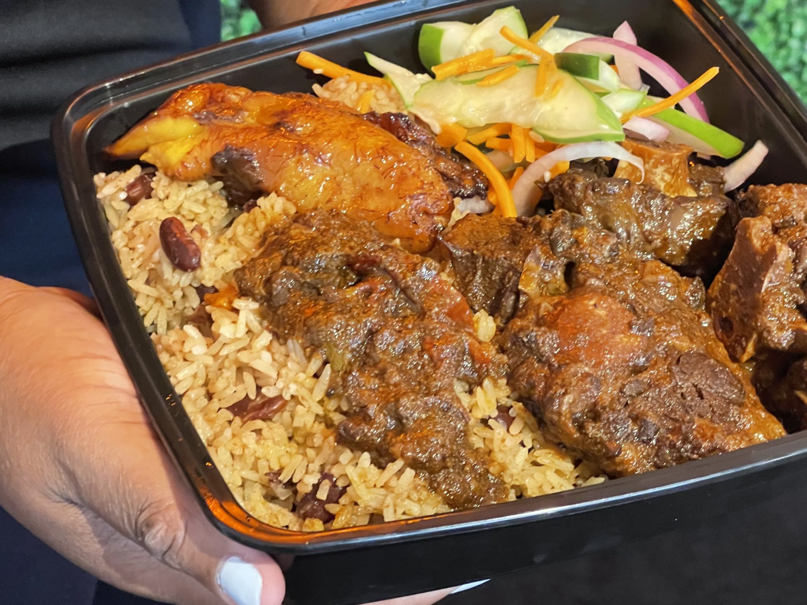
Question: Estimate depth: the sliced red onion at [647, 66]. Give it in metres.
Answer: 0.331 metres

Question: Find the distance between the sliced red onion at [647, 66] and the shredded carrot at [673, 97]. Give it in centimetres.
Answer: 1.6 centimetres

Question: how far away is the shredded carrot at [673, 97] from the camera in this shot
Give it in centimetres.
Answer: 32.0 centimetres

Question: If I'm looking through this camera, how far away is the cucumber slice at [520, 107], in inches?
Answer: 12.4 inches

